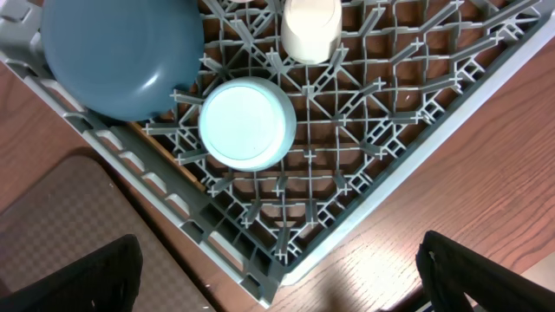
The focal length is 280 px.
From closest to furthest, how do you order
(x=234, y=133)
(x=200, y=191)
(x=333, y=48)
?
(x=234, y=133) < (x=333, y=48) < (x=200, y=191)

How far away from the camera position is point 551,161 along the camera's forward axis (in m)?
0.370

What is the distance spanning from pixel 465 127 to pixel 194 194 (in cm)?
37.9

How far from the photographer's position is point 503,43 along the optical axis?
1.154 feet

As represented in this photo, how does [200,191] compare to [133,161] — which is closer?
[133,161]

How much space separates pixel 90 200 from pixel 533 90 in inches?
25.78

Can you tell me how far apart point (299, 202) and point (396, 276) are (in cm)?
18.2

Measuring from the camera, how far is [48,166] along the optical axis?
450mm

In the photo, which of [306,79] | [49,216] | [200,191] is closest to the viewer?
[306,79]

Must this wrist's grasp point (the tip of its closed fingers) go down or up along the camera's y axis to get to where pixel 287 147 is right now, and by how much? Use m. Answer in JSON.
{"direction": "up", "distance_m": 0.043}

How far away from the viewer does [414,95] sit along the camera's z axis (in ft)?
1.219

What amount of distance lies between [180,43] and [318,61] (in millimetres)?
167

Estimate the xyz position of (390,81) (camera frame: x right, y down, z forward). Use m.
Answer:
(0.153, -0.096, 0.370)

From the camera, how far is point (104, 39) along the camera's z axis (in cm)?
31.2

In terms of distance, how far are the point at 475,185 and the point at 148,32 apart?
0.457 m

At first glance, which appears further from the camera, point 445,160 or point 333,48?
point 445,160

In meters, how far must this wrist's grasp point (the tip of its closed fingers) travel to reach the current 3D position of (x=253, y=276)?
0.281

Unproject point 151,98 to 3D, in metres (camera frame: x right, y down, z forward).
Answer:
(-0.145, -0.066, 0.329)

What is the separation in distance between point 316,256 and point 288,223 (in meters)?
0.060

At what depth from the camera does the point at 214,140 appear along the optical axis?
316 millimetres

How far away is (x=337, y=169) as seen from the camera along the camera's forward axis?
384 mm

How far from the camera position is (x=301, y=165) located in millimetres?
399

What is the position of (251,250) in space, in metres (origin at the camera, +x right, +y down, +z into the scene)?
(-0.033, 0.133, 0.393)

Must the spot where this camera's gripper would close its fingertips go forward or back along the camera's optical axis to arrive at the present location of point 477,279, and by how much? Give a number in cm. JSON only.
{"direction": "back", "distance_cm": 2.6}

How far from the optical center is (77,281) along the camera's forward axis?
66 mm

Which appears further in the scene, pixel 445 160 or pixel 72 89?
pixel 445 160

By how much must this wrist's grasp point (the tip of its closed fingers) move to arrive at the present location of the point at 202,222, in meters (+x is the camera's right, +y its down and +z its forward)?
(-0.092, 0.051, 0.263)
